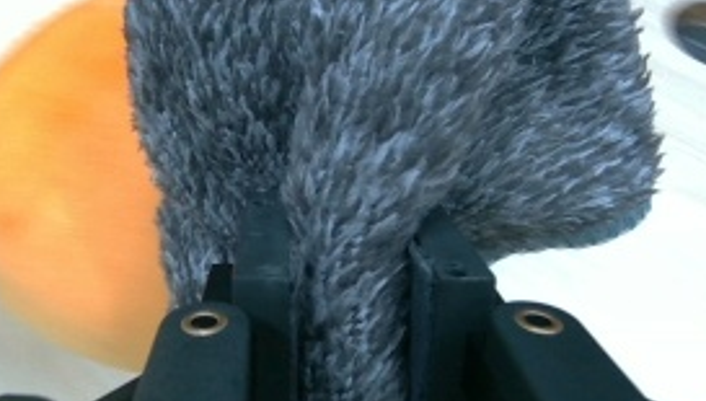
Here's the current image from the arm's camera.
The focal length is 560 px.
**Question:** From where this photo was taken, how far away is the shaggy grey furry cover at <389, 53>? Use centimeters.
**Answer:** Its depth is about 7.7 centimeters.

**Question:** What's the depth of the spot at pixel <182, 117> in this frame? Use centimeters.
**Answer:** Close to 8.7 centimeters.

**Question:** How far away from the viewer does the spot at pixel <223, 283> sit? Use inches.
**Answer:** Roughly 3.3 inches from the viewpoint.

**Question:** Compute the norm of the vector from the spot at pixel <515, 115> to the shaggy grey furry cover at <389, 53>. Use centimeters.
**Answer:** That's roughly 3.2 centimeters.

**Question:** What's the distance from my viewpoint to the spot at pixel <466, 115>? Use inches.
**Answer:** 3.2 inches from the camera.

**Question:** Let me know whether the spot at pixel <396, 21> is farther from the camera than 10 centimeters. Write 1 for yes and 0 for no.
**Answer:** 0

